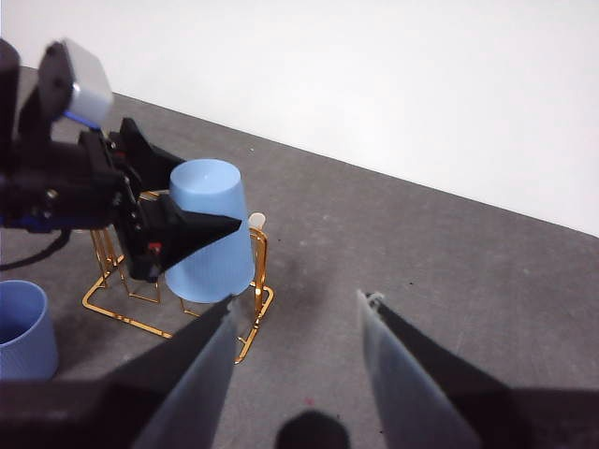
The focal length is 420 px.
[request] Gripper-to-ribbed blue plastic cup located at (28, 343) alignment offset, please. [m]
[reply] 0.272 left and 0.188 down
[request] The pale blue cup located at (207, 186) — left of the gripper or not?
[reply] yep
[request] Tool tip moves 0.3 m along its heading. Still short of the ribbed blue plastic cup located at (28, 343) afterwards?
[reply] nope
